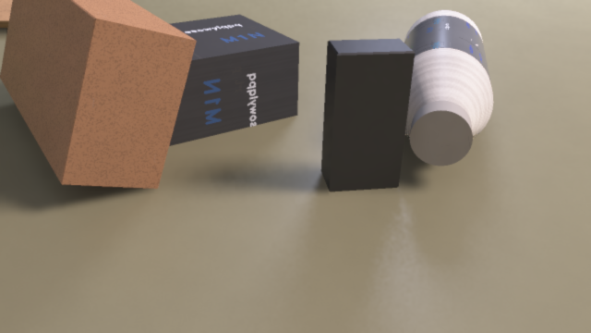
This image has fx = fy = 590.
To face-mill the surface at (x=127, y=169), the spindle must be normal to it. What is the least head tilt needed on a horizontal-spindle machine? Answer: 0 degrees
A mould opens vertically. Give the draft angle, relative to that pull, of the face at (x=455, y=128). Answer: 0 degrees
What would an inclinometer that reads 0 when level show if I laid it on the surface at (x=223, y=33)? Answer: 0 degrees
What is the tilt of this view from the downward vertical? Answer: 61 degrees
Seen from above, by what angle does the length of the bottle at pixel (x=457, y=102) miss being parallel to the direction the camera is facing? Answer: 12 degrees
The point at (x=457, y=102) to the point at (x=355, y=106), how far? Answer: 58 millimeters
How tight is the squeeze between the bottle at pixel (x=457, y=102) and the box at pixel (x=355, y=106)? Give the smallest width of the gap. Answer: 4 millimeters
